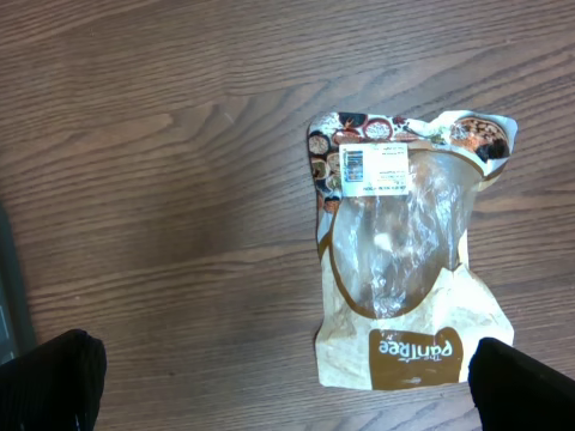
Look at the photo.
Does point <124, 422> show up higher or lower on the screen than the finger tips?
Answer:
lower
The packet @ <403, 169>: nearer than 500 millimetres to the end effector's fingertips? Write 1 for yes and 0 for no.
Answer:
1
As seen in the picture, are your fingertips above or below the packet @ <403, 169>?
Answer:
below
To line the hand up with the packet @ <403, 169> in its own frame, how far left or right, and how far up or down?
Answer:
right: 87 millimetres, then down: 20 millimetres
